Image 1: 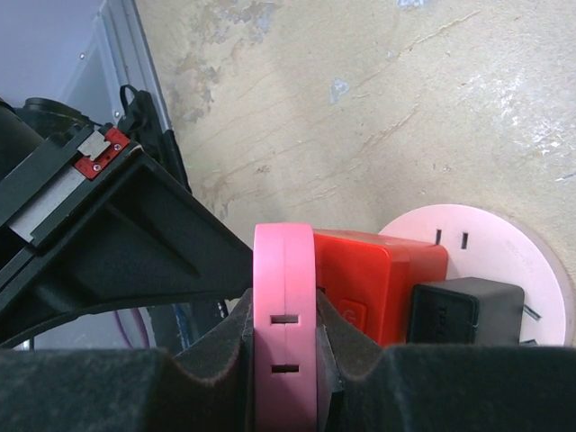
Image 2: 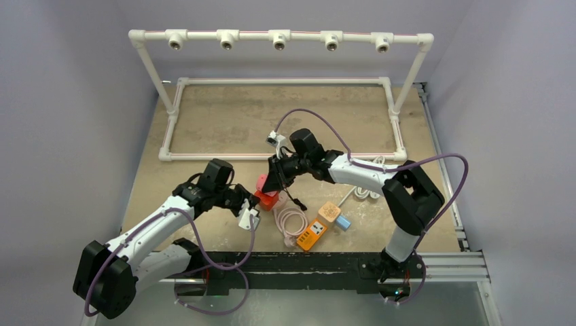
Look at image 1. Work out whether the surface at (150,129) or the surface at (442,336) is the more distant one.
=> the surface at (150,129)
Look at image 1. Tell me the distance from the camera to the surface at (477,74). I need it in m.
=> around 0.211 m
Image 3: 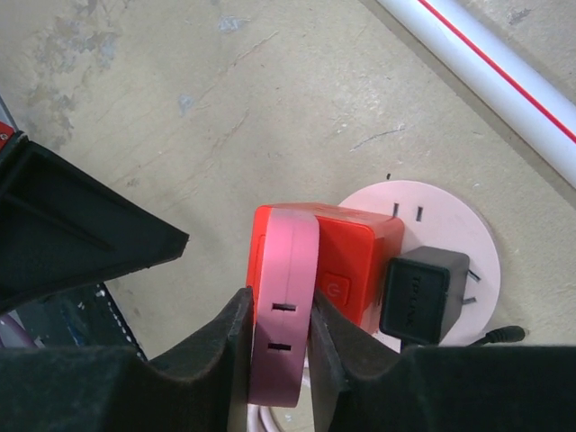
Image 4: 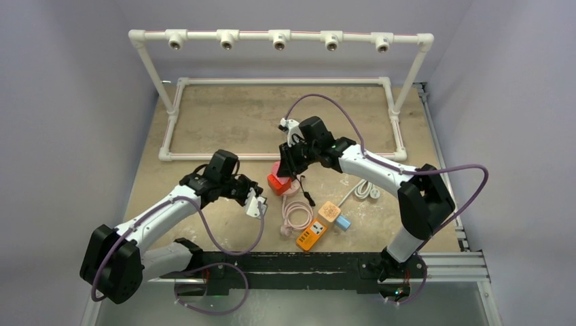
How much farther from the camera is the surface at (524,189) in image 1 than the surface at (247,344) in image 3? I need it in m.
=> 0.091 m
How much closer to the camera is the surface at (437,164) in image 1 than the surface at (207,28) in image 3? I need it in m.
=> 0.081 m
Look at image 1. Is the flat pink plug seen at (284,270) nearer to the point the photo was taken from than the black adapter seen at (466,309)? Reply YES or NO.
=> YES
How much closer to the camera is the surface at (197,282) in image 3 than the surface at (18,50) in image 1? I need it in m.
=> 0.239 m
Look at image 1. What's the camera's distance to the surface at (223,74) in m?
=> around 0.361 m
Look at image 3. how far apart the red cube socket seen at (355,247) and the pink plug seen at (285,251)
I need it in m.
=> around 0.048 m
